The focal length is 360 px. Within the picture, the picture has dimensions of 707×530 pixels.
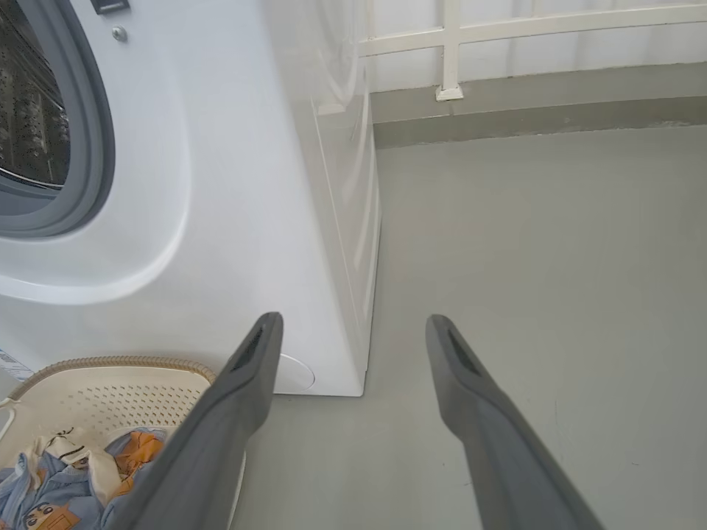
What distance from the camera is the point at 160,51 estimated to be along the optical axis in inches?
7.99

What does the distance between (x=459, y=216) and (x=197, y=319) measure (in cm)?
52.2

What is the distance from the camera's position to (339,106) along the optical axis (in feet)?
1.078

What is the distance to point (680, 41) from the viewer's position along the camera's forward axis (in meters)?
0.861

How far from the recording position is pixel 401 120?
34.92 inches

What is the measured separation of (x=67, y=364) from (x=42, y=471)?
12.1 centimetres

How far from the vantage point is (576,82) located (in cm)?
89.6

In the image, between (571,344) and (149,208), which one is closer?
(149,208)

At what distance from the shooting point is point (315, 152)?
254 millimetres

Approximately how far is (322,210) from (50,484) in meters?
0.430

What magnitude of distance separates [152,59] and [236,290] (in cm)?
19.1

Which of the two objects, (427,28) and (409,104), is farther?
(409,104)

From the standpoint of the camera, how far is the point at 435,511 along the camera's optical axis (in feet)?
1.240

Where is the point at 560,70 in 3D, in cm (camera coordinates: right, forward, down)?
(54.2, 93.5, -50.9)

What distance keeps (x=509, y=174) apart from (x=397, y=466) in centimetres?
63.2

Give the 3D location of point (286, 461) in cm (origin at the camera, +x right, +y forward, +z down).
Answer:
(-8.2, 43.8, 24.1)

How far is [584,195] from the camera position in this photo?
2.264ft

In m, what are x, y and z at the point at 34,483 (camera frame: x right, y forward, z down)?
(-0.350, 0.368, 0.242)

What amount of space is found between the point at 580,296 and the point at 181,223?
54.2 cm

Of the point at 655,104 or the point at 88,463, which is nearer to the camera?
the point at 88,463

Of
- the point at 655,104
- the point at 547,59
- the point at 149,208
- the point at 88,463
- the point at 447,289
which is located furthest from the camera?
the point at 547,59

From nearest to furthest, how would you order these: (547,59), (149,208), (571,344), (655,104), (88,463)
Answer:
(149,208)
(88,463)
(571,344)
(655,104)
(547,59)

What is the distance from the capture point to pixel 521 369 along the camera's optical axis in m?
0.471
